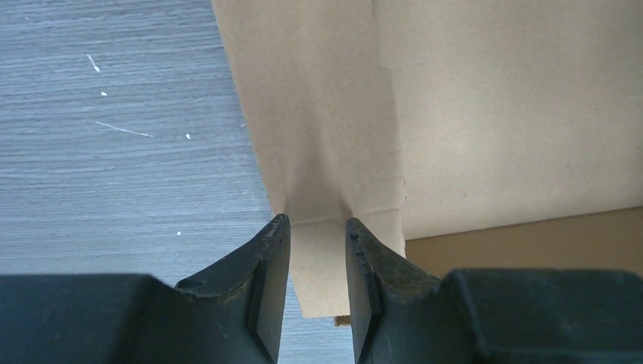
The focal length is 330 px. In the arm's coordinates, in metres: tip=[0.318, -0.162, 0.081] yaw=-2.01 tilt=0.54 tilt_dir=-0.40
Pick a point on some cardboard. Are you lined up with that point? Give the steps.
Cardboard: pixel (454, 108)
Going straight down, the gripper lands at: (316, 220)
Gap right in the image ≈ 0.080 m
Gap up in the image ≈ 0.045 m
Image right, in the arm's axes = (cos(yaw), sin(yaw)) = (cos(-2.01), sin(-2.01)) = (-0.425, -0.905)
Image up, in the arm's axes = (-sin(yaw), cos(yaw)) = (0.905, -0.425)
Move = gap right × image right + gap up × image up = 0.080 × (-0.425, -0.905) + 0.045 × (0.905, -0.425) = (0.007, -0.092) m
Target = tip + move = (0.318, -0.162) + (0.007, -0.092) = (0.325, -0.254) m
Distance to move = √(0.007² + (-0.092)²) = 0.092 m
Lined up (within 0.02 m)? 0.092 ≥ 0.02, so no
